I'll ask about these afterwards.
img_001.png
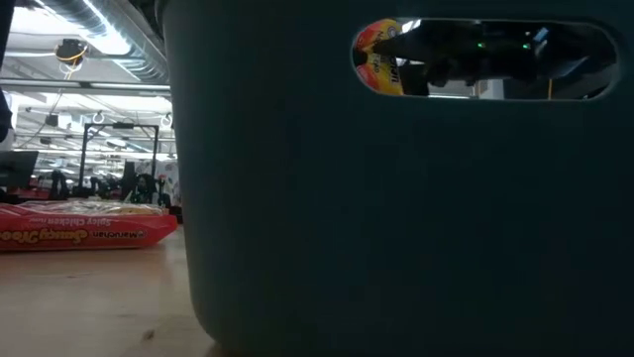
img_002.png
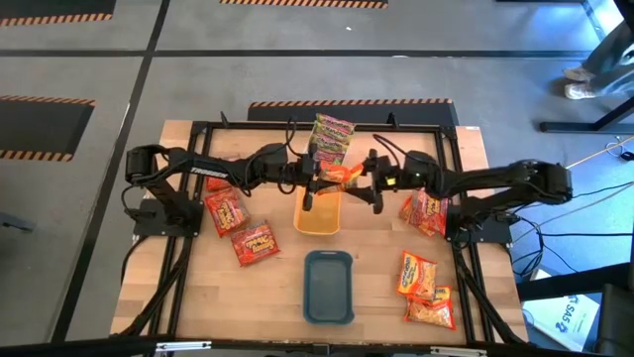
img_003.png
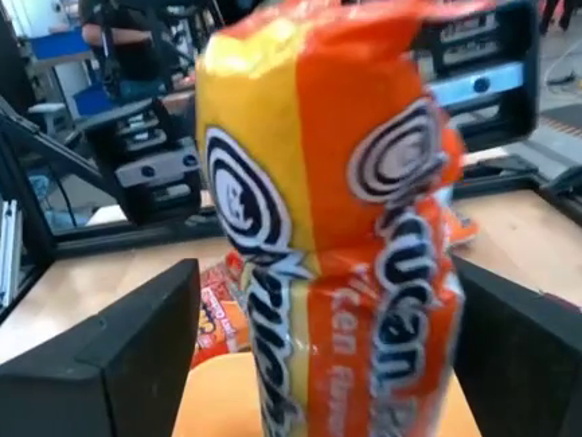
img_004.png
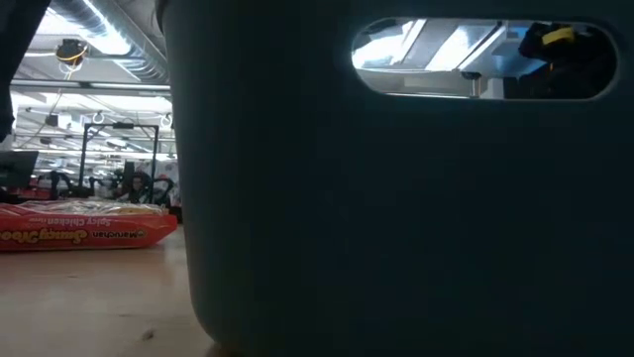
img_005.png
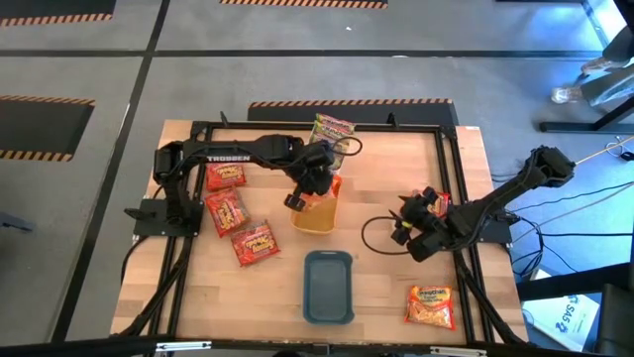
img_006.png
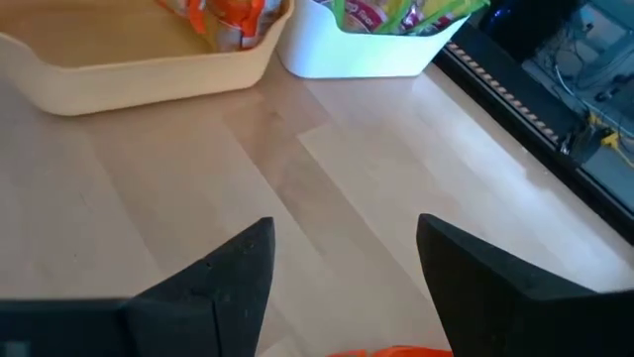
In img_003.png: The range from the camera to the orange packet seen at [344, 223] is 71 mm.
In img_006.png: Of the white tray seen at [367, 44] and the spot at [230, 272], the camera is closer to the spot at [230, 272].
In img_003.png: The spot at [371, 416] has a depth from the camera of 84 mm.
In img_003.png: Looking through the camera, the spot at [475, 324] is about 87 mm away.
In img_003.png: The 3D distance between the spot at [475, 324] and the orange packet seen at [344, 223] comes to 37 mm.
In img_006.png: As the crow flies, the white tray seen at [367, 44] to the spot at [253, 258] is 278 mm.
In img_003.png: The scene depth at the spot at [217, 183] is 76 mm.
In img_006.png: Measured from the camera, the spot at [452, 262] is 82 mm away.
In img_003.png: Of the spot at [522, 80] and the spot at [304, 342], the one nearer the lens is the spot at [304, 342].
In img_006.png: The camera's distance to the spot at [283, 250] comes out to 222 mm.
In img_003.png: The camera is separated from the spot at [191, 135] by 203 mm.
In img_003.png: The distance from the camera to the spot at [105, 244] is 651 mm.
